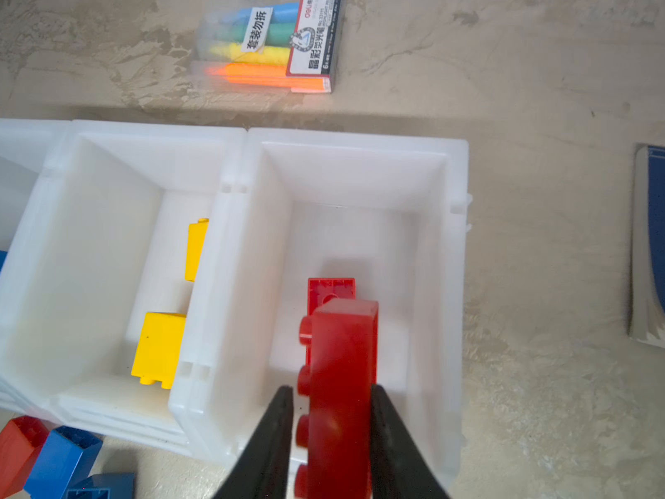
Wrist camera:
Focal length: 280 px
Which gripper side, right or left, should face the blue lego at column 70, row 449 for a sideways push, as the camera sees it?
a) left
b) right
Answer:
a
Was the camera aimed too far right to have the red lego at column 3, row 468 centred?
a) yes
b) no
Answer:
a
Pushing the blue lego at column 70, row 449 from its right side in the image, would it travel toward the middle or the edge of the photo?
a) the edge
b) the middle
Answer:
a
